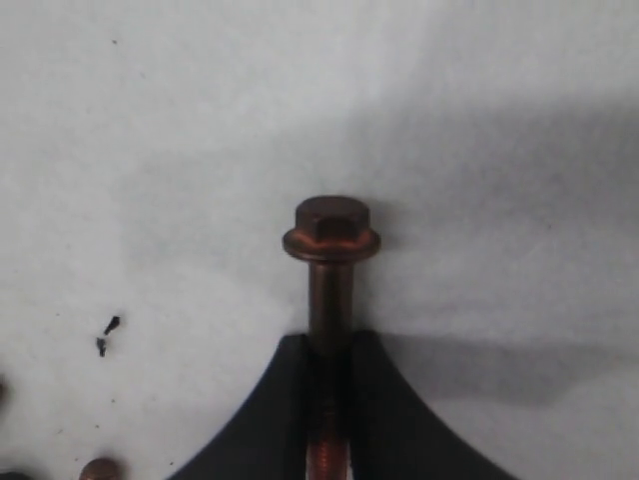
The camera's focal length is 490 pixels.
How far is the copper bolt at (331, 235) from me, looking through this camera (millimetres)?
It's roughly 94 mm from the lens.
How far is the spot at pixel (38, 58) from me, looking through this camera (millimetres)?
It's roughly 107 mm from the lens.
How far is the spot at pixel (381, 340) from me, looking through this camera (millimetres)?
It's roughly 114 mm from the lens.
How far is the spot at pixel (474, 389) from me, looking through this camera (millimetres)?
It's roughly 114 mm from the lens.
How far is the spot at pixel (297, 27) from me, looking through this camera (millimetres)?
It's roughly 99 mm from the lens.
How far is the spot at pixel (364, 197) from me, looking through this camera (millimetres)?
It's roughly 106 mm from the lens.
